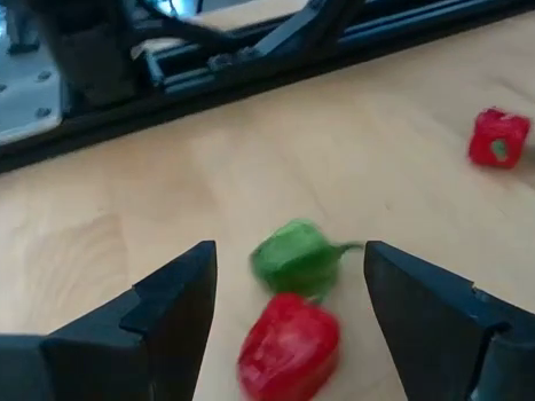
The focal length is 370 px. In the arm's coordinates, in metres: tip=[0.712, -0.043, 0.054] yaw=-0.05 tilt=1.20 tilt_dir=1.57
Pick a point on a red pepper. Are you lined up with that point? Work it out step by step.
Red pepper: pixel (501, 126)
Going straight down, the gripper lands at: (302, 322)
Error right in the picture ≈ 0.102 m
Error up in the picture ≈ 0.082 m
Picture right, in the arm's axes = (cos(yaw), sin(yaw)) = (cos(-0.05), sin(-0.05)) = (0.999, -0.050)
Picture up, in the arm's axes = (-sin(yaw), cos(yaw)) = (0.050, 0.999)
Move = error right · picture right + error up · picture up = 0.102 · (0.999, -0.050) + 0.082 · (0.050, 0.999) = (0.106, 0.077) m
Goal = tip + move = (0.712, -0.043) + (0.106, 0.077) = (0.818, 0.034) m
Distance to move = √(0.106² + 0.077²) = 0.131 m
Lined up (within 0.02 m)? 0.131 ≥ 0.02, so no
